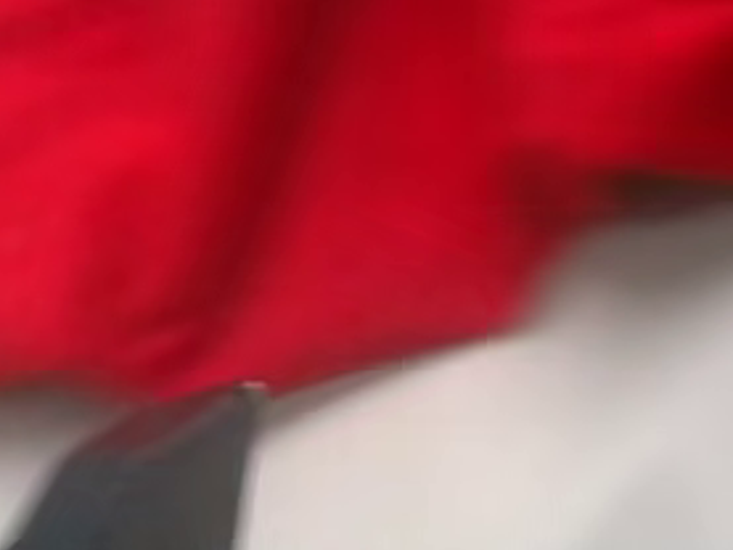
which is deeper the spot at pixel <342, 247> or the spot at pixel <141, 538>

The spot at pixel <342, 247>.

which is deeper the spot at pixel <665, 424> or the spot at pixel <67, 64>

The spot at pixel <67, 64>.

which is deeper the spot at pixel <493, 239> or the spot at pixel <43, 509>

The spot at pixel <493, 239>.

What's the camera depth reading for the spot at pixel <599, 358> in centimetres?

16.6 cm.

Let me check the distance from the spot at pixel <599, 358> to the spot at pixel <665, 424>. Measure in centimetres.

1.6 cm.

